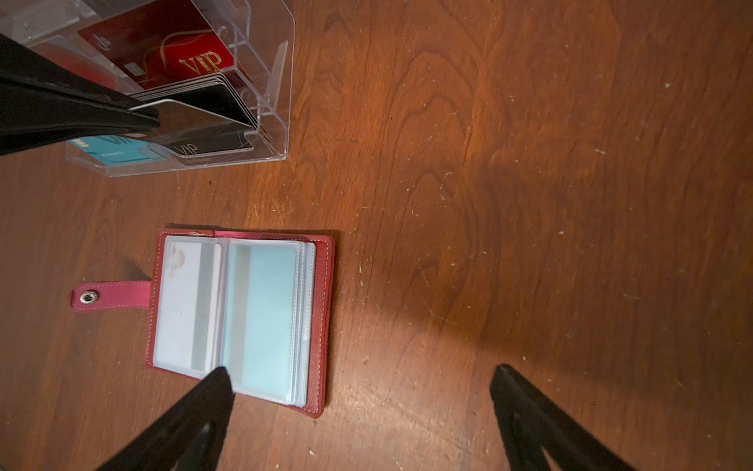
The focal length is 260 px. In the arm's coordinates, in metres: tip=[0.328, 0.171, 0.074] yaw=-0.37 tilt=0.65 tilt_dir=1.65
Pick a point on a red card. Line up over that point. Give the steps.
Red card: pixel (163, 49)
Where the gripper would land: (394, 332)
Offset right in the image ≈ -0.128 m
Offset up in the image ≈ 0.161 m
Image right, in the arm's axes = (cos(yaw), sin(yaw)) = (cos(-0.37), sin(-0.37)) = (0.932, -0.362)
Image up, in the arm's axes = (-sin(yaw), cos(yaw)) = (0.362, 0.932)
Move = offset right * image right + offset up * image up = -0.128 * (0.932, -0.362) + 0.161 * (0.362, 0.932) = (-0.061, 0.196) m
Goal = tip + move = (0.328, 0.171) + (-0.061, 0.196) = (0.267, 0.367) m
Length of the move = sqrt((-0.061)^2 + 0.196^2) = 0.205 m
Lined up already (within 0.02 m)? 0.205 >= 0.02, so no
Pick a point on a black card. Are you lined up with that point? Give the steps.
Black card: pixel (212, 142)
Where the gripper would land: (394, 332)
Offset right in the image ≈ -0.122 m
Offset up in the image ≈ 0.119 m
Image right, in the arm's axes = (cos(yaw), sin(yaw)) = (cos(-0.37), sin(-0.37)) = (0.932, -0.362)
Image up, in the arm's axes = (-sin(yaw), cos(yaw)) = (0.362, 0.932)
Move = offset right * image right + offset up * image up = -0.122 * (0.932, -0.362) + 0.119 * (0.362, 0.932) = (-0.071, 0.155) m
Goal = tip + move = (0.328, 0.171) + (-0.071, 0.155) = (0.257, 0.326) m
Length of the move = sqrt((-0.071)^2 + 0.155^2) = 0.170 m
Lined up (within 0.02 m)? 0.170 >= 0.02, so no
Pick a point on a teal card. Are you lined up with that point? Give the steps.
Teal card: pixel (105, 155)
Where the gripper would land: (394, 332)
Offset right in the image ≈ -0.253 m
Offset up in the image ≈ 0.128 m
Image right, in the arm's axes = (cos(yaw), sin(yaw)) = (cos(-0.37), sin(-0.37)) = (0.932, -0.362)
Image up, in the arm's axes = (-sin(yaw), cos(yaw)) = (0.362, 0.932)
Move = offset right * image right + offset up * image up = -0.253 * (0.932, -0.362) + 0.128 * (0.362, 0.932) = (-0.189, 0.211) m
Goal = tip + move = (0.328, 0.171) + (-0.189, 0.211) = (0.139, 0.382) m
Length of the move = sqrt((-0.189)^2 + 0.211^2) = 0.283 m
Lined up (within 0.02 m)? 0.283 >= 0.02, so no
